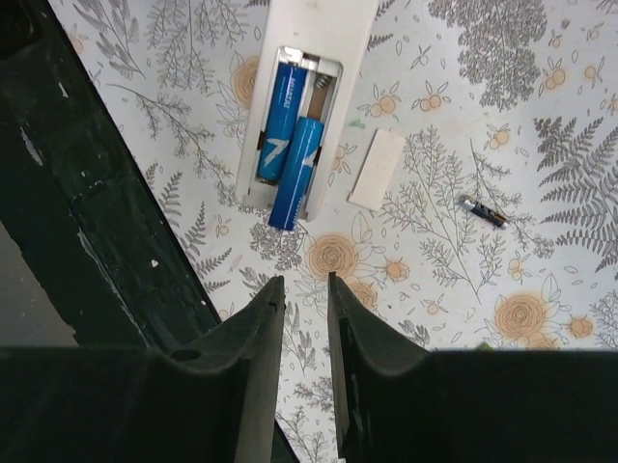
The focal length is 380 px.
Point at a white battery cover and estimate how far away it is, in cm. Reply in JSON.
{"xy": [379, 170], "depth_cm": 29.8}
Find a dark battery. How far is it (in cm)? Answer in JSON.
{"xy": [483, 210], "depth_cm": 29.8}
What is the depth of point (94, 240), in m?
0.311
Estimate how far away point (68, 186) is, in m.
0.302
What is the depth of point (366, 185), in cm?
30.0
